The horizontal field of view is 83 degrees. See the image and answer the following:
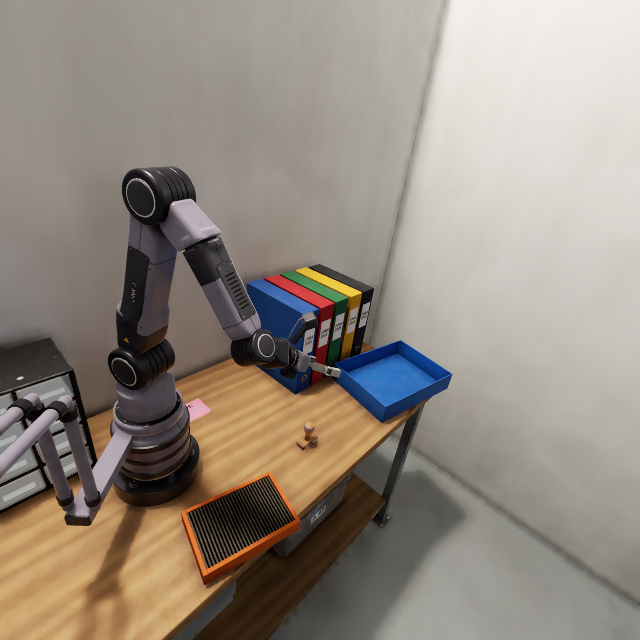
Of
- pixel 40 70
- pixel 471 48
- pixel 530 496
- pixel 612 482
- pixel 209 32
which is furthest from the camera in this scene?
pixel 530 496

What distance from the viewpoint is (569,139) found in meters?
1.302

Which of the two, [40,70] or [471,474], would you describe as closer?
[40,70]

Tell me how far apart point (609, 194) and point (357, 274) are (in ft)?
3.339

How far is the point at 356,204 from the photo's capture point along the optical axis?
1.561 m

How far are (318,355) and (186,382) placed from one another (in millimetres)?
456

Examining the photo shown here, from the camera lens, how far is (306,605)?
1.442m

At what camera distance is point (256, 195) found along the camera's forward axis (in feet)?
3.787

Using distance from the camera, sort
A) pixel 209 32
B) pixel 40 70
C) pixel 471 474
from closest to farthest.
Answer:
pixel 40 70, pixel 209 32, pixel 471 474

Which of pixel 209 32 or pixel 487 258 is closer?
pixel 209 32

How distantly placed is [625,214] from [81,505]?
1.760m

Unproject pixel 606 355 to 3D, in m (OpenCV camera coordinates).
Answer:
(1.132, 0.140, 1.412)

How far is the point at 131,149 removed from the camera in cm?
84.0

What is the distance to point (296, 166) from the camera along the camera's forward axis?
48.31 inches

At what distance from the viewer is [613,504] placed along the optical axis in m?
1.547

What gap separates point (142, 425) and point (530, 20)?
179.8cm

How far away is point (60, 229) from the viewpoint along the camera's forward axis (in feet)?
2.631

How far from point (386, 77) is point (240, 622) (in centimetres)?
204.6

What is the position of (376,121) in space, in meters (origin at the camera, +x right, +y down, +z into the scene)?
(0.227, -0.797, 1.435)

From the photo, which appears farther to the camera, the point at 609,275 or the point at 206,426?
the point at 609,275

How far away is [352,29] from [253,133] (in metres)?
0.510

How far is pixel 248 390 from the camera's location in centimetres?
121.4

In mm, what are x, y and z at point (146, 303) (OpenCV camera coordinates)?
(-305, -29, 629)
